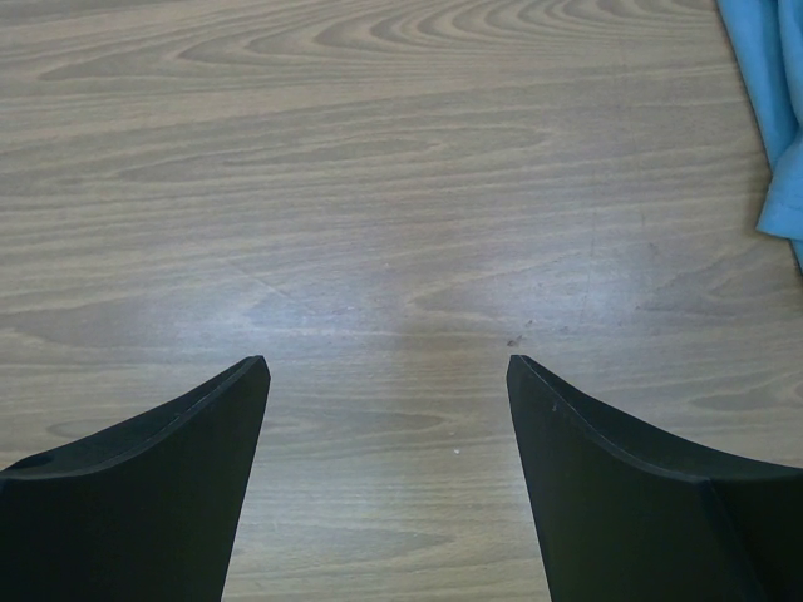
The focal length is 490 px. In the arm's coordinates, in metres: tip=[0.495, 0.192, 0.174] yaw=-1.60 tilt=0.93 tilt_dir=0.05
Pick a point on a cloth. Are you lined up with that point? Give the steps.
Cloth: pixel (765, 28)
Going straight down, the gripper lands at: (422, 350)
Error right in the image ≈ 0.197 m
Error up in the image ≈ 0.178 m
Image right, in the arm's axes = (cos(yaw), sin(yaw)) = (cos(-1.60), sin(-1.60)) = (-0.029, -1.000)
Image up, in the arm's axes = (-sin(yaw), cos(yaw)) = (1.000, -0.029)
Move = error right × image right + error up × image up = 0.197 × (-0.029, -1.000) + 0.178 × (1.000, -0.029) = (0.172, -0.202) m
Target = tip + move = (0.495, 0.192) + (0.172, -0.202) = (0.667, -0.010) m
Length of the move = √(0.172² + (-0.202)²) = 0.265 m
Lined up (within 0.02 m)? 0.265 ≥ 0.02, so no
